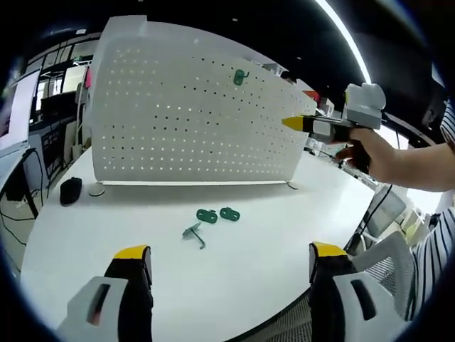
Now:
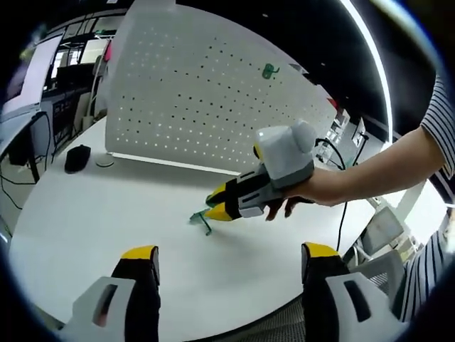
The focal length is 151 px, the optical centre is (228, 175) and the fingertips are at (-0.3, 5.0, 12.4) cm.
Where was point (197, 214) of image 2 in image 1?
[188, 229]
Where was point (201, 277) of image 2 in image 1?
[199, 288]
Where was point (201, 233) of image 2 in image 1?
[195, 247]
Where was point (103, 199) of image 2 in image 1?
[99, 226]
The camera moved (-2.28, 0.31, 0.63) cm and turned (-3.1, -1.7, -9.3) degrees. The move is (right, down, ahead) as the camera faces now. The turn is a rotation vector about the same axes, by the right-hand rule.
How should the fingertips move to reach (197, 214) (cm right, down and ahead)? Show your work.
In image 1: (188, 229)
Lens distortion: too large to triangulate
Depth ≈ 25.7 cm
Right of the camera ≈ -5.6 cm
Down from the camera ≈ 6.7 cm
Offset = (right, down, depth) − fingertips = (-5.6, 6.7, 25.7) − (-0.3, 5.0, 12.4) = (-5.3, 1.7, 13.3) cm
Between the fingers? no
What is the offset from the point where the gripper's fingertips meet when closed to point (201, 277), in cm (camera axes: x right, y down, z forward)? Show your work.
In image 1: (199, 288)
Lens distortion: too large to triangulate
Depth ≈ 17.1 cm
Right of the camera ≈ -3.8 cm
Down from the camera ≈ 13.9 cm
Offset = (right, down, depth) − fingertips = (-3.8, 13.9, 17.1) − (-0.3, 5.0, 12.4) = (-3.5, 8.9, 4.7) cm
Between the fingers? no
